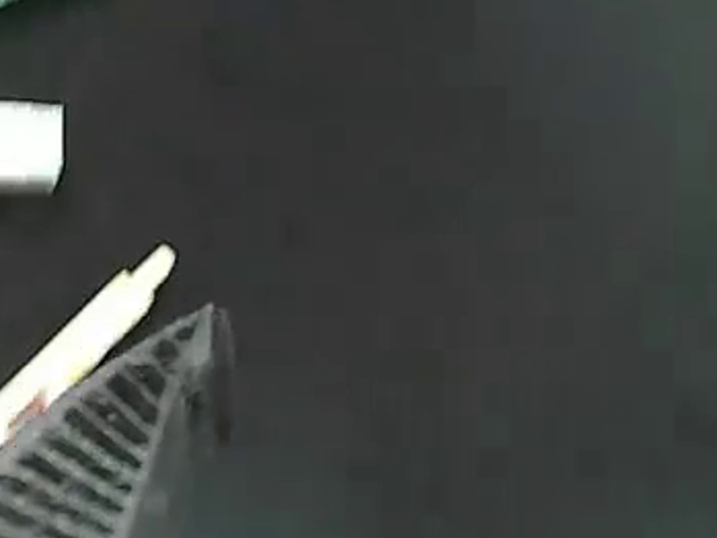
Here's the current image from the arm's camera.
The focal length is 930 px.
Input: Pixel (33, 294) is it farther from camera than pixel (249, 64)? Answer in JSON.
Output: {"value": false}
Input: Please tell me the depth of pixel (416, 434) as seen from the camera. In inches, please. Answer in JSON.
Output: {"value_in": 9.9}
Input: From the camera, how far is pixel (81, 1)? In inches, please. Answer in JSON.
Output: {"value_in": 9.7}
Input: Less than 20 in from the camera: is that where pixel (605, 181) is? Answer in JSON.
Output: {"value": true}
